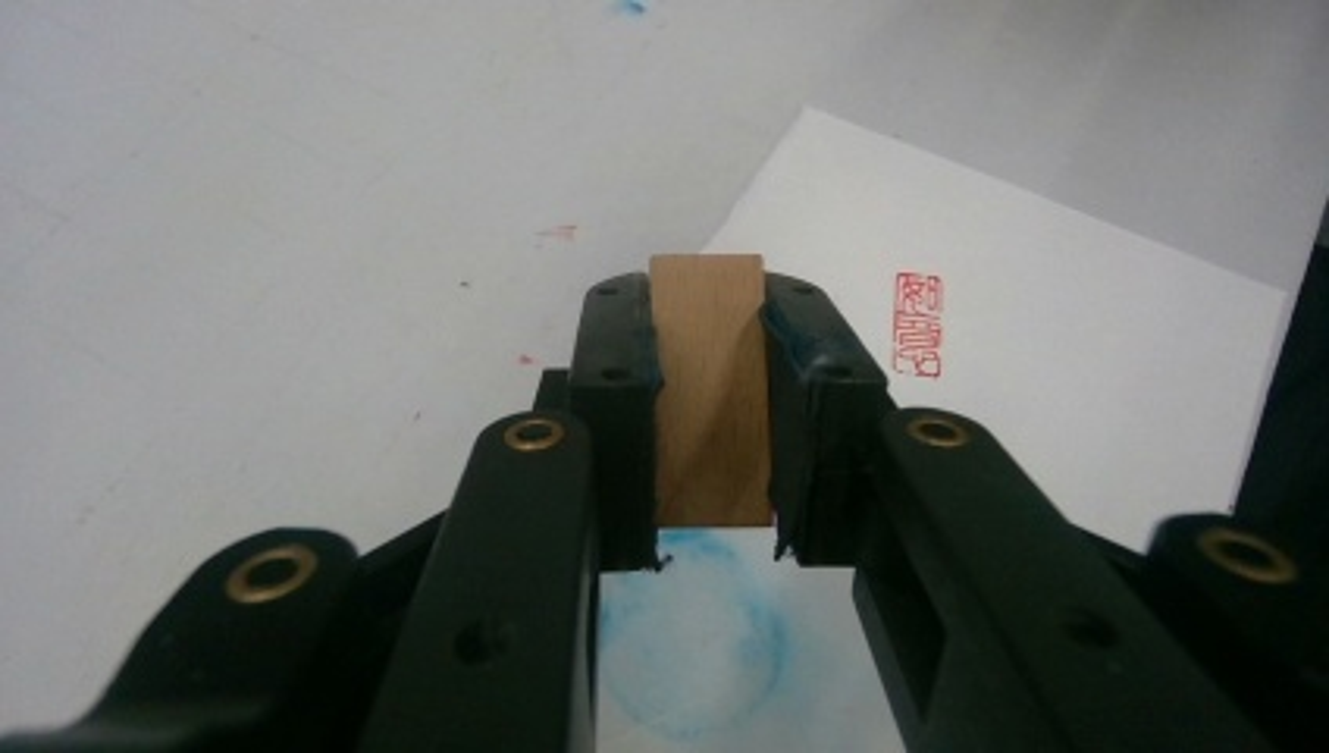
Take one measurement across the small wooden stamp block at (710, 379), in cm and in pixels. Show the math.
True span ≈ 3.9 cm
Opposite edges: (707, 254), (714, 524)
Span in the image = √((714 − 707)² + (524 − 254)²) = 270 px
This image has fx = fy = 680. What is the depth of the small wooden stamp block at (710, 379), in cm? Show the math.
Distance = focal length × true span ÷ span in the image = 680 × 3.9 ÷ 270 = 9.8 cm
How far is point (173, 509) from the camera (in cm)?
18.3
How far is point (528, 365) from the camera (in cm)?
19.3
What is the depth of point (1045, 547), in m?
0.061
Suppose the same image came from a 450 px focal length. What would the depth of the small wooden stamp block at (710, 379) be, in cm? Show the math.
Distance = focal length × true span ÷ span in the image = 450 × 3.9 ÷ 270 = 6.5 cm
